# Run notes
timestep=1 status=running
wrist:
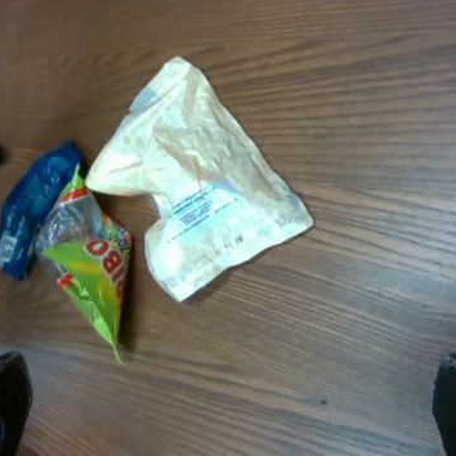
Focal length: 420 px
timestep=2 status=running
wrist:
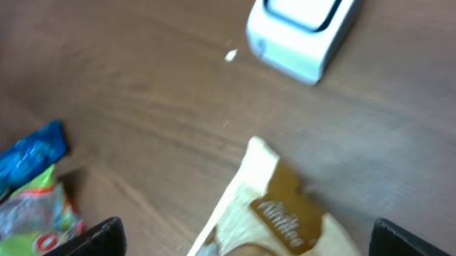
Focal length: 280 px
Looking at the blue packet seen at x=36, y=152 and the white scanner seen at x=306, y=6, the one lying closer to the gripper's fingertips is the white scanner.
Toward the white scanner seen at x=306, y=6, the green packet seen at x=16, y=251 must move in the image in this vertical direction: up.
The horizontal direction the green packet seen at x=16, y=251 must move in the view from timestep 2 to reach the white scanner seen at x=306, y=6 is right.
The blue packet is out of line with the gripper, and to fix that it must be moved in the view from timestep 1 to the right.
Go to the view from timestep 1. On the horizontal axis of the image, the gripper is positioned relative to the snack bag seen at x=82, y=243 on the right.
